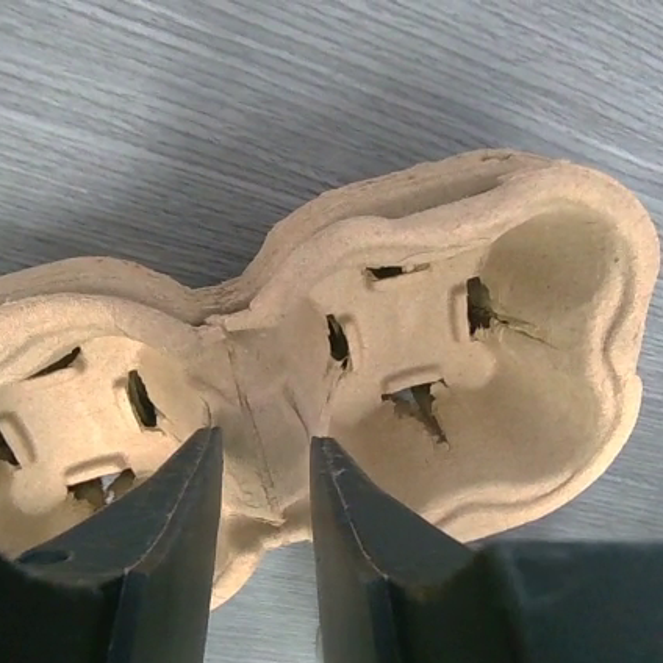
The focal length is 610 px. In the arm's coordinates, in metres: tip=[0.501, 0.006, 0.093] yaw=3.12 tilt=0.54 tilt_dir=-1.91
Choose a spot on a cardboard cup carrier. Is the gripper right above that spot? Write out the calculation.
Cardboard cup carrier: at (243, 366)
Where the gripper would land: (263, 448)
Error right in the picture: about -0.004 m
Error up in the picture: about 0.022 m
Picture right, in the arm's axes = (cos(yaw), sin(yaw)) = (cos(3.12), sin(3.12)) = (-1.000, 0.022)
Picture up, in the arm's axes = (-sin(yaw), cos(yaw)) = (-0.022, -1.000)
Move = error right * picture right + error up * picture up = -0.004 * (-1.000, 0.022) + 0.022 * (-0.022, -1.000) = (0.004, -0.022) m
Goal = tip + move = (0.501, 0.006) + (0.004, -0.022) = (0.505, -0.016) m
Length of the move = sqrt(0.004^2 + (-0.022)^2) = 0.022 m
Lined up (within 0.02 m)? 0.022 >= 0.02, so no
